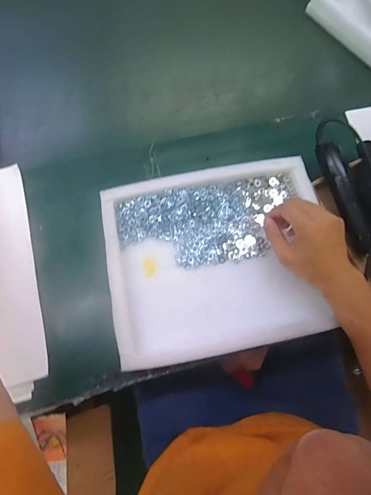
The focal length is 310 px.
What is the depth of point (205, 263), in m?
0.491
